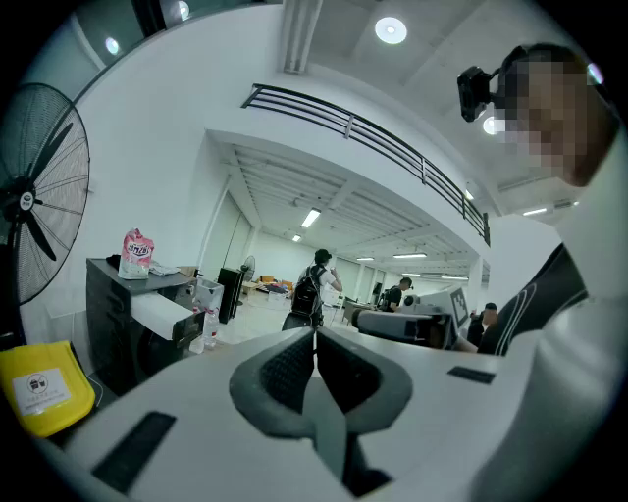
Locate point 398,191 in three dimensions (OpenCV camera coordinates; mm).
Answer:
(1218, -876, 1825)

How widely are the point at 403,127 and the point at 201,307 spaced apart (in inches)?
175.31

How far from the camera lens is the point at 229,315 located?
8.394 ft

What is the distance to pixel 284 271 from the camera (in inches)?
233.66

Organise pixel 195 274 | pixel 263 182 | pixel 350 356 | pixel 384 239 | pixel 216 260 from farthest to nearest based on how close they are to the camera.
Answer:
1. pixel 384 239
2. pixel 216 260
3. pixel 263 182
4. pixel 195 274
5. pixel 350 356

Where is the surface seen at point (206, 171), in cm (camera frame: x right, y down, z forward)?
(-146.3, -114.7, 163.6)

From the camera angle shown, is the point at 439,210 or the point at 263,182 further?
the point at 263,182

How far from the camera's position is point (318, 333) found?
0.340 ft

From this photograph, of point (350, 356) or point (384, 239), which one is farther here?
point (384, 239)

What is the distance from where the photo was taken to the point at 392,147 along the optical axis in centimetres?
192.9

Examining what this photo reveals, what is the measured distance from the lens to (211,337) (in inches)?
62.01

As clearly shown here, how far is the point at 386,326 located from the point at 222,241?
3.826m

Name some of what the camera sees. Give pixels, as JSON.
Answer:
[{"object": "machine", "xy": [122, 319]}]

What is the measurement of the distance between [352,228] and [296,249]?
9.093 feet

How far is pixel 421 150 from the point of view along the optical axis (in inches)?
79.67

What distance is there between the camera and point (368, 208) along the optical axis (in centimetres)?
278.0

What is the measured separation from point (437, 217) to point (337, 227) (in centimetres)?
263.7

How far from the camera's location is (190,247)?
1856 millimetres
